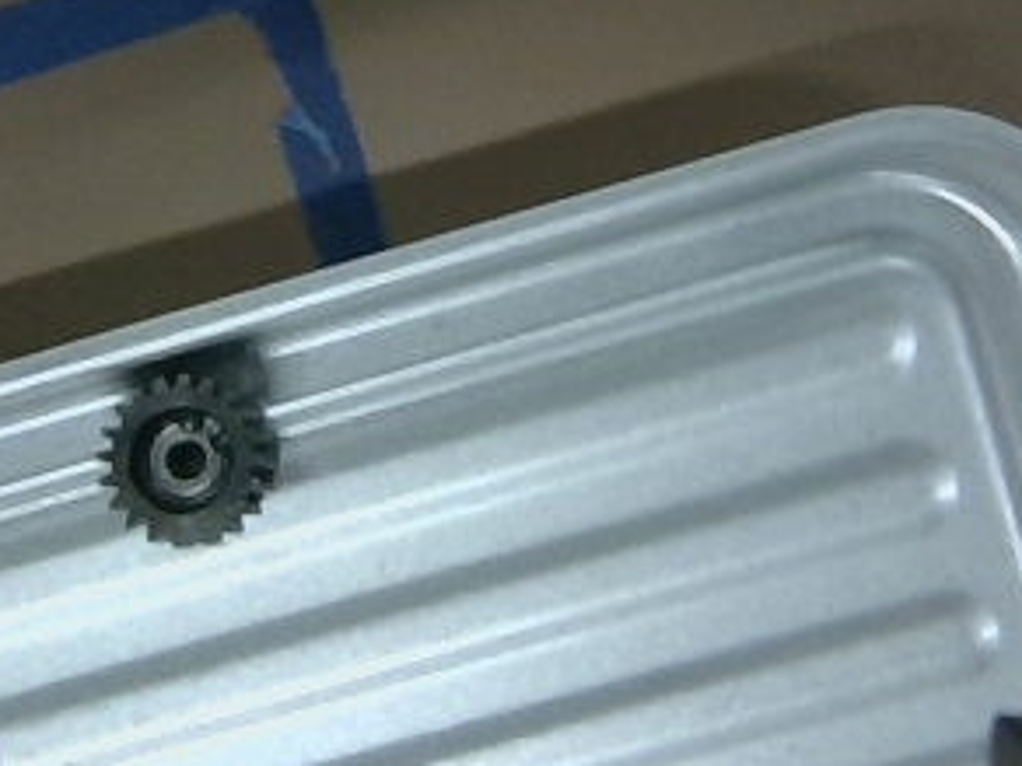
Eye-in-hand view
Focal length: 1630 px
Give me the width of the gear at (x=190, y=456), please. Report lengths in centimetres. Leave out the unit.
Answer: 2.1
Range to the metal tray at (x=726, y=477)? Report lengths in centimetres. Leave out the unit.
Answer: 21.4
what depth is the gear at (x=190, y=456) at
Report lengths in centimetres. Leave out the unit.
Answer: 20.9
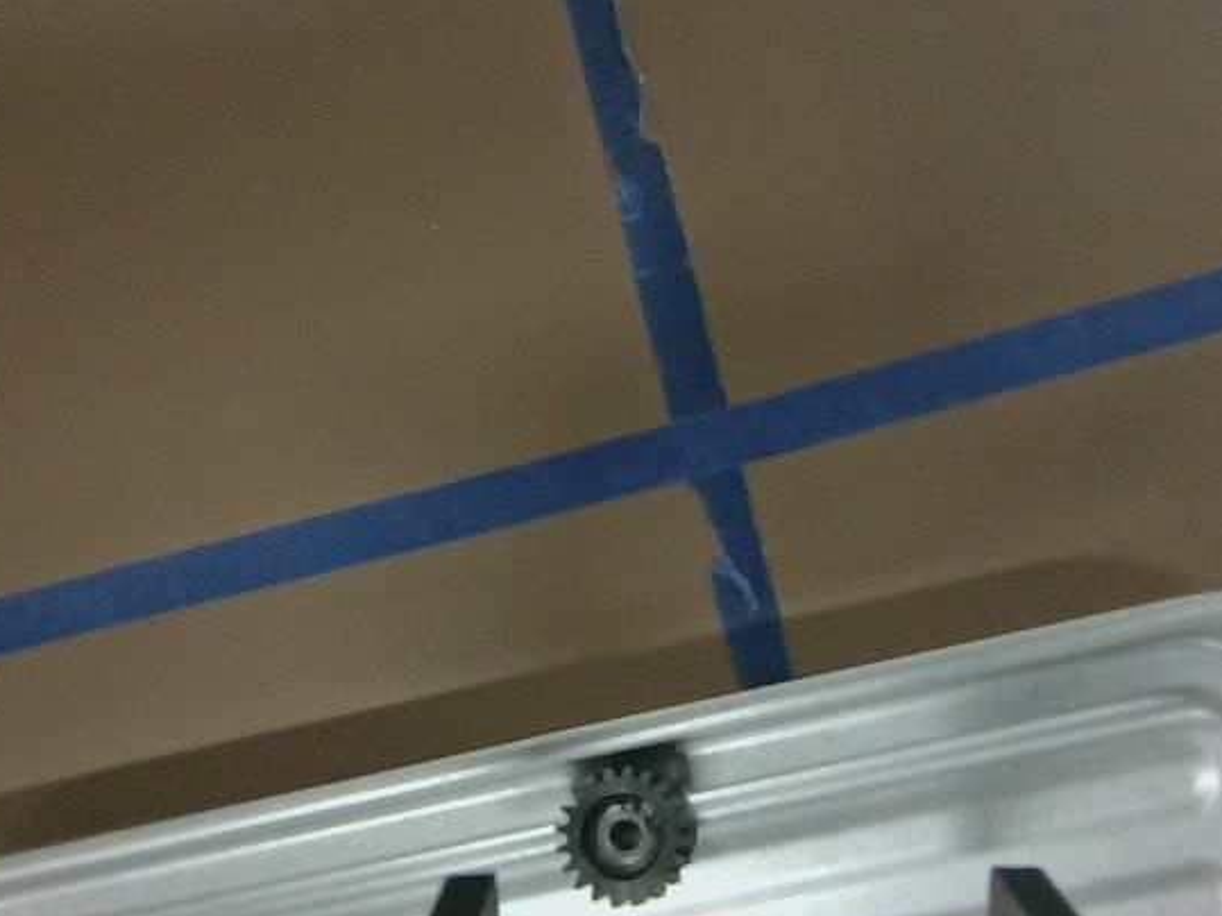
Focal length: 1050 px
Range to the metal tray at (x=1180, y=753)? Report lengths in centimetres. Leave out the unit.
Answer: 17.1
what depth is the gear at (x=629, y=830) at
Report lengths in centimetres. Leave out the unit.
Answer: 17.1
